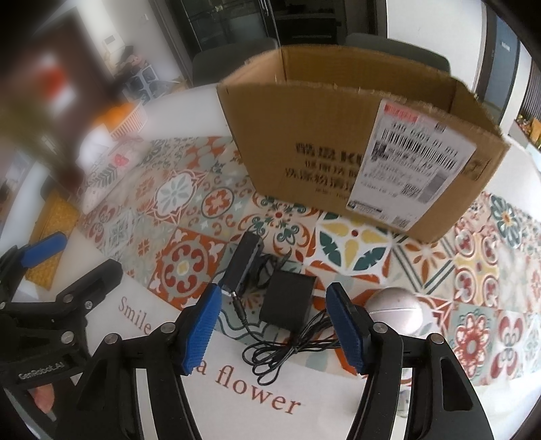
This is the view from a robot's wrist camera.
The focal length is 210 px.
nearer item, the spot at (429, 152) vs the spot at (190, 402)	The spot at (429, 152).
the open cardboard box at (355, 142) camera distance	0.14 metres.
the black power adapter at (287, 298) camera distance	0.18 metres.
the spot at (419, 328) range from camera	0.16 metres.
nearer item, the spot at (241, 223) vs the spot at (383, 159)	The spot at (383, 159).
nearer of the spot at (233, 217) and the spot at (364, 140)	The spot at (364, 140).
